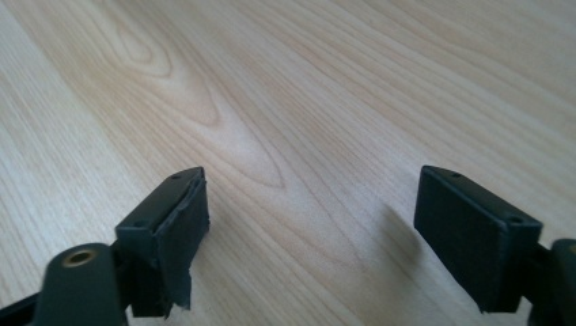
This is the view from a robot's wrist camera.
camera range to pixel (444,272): 102 millimetres
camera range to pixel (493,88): 142 millimetres
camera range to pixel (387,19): 162 millimetres
